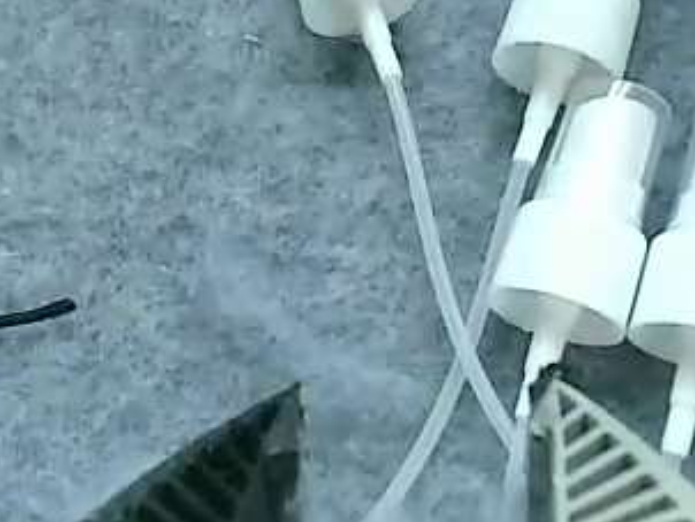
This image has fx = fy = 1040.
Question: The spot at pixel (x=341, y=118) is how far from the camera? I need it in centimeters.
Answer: 19.6 centimeters

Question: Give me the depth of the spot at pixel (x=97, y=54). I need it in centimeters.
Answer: 20.8 centimeters

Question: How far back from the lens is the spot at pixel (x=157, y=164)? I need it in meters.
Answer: 0.198 meters

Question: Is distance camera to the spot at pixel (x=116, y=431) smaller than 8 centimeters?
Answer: no

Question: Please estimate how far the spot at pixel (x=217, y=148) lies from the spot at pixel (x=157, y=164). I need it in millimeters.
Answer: 12 millimeters

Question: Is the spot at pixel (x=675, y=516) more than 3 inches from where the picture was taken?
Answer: yes

